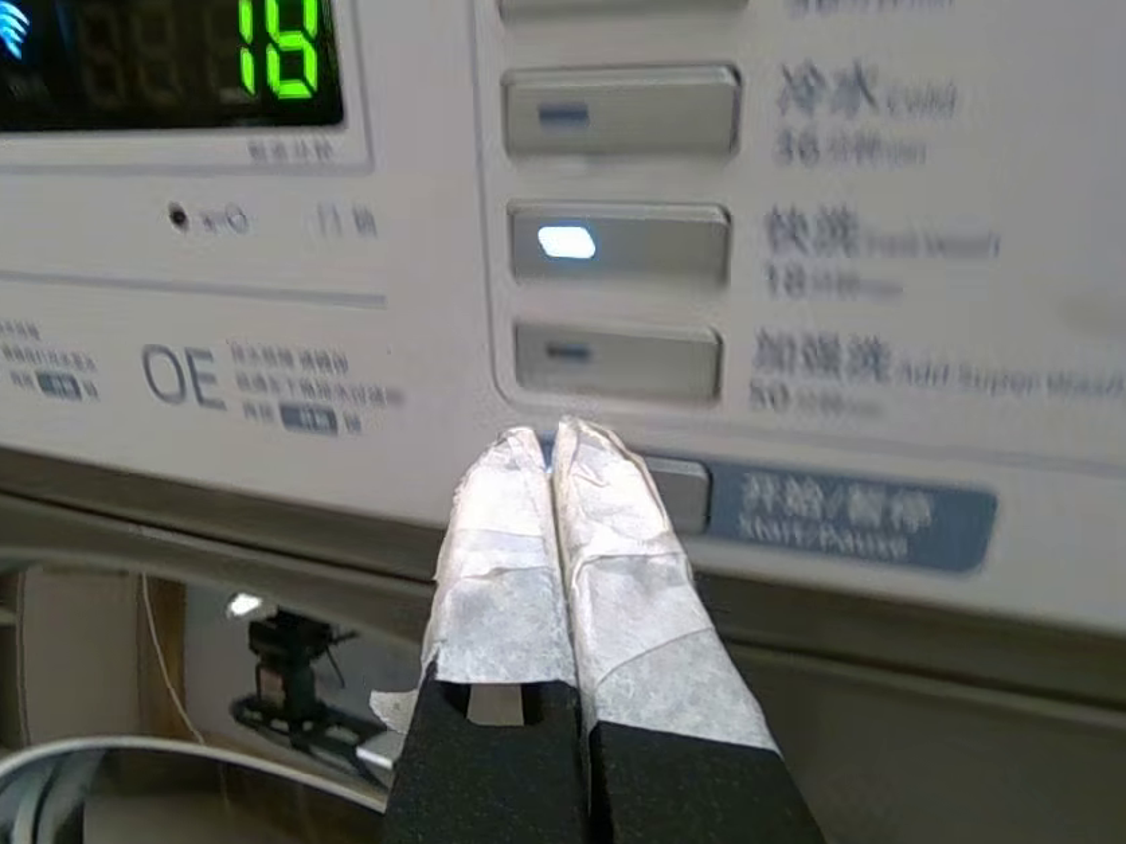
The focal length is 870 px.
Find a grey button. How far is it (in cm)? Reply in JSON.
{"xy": [630, 109], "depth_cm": 10.8}
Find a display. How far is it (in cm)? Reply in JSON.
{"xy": [81, 65], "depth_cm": 13.9}
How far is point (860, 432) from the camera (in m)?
0.118
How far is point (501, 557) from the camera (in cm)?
10.2
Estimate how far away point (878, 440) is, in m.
0.118
